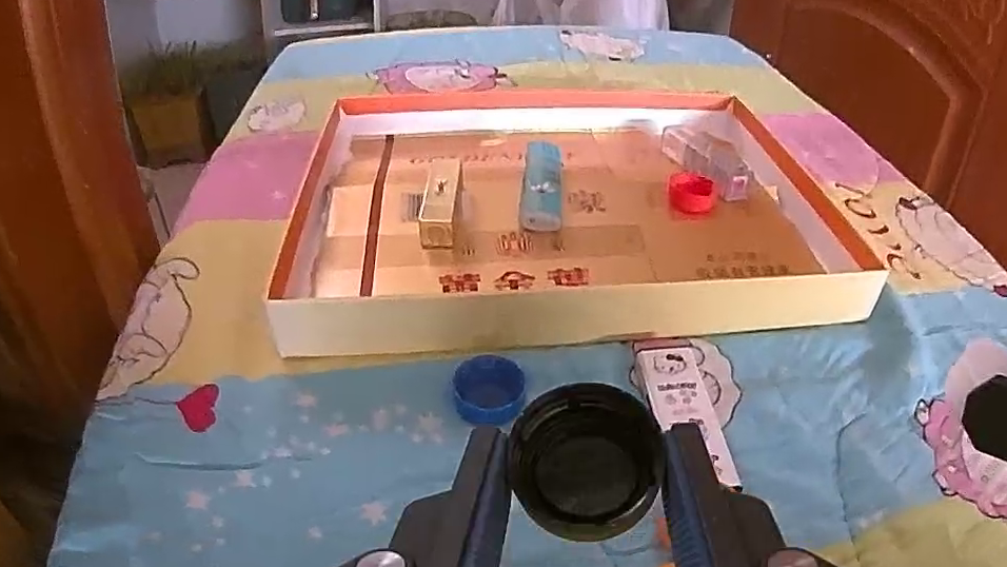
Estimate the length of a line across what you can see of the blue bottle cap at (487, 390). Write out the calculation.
Actual size ≈ 3.0 cm
Endpoints: (452, 390), (525, 390)
Size in pixels = 525 - 452 = 73 px
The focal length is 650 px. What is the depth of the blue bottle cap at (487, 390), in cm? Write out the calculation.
Distance from the camera = focal length * actual size / size in pixels = 650 * 3.0 / 73 = 26.7 cm
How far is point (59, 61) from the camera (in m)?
0.208
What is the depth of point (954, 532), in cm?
21.9
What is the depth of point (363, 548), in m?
0.201
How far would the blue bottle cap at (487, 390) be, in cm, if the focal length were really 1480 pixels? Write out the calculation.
Distance from the camera = focal length * actual size / size in pixels = 1480 * 3.0 / 73 = 60.8 cm
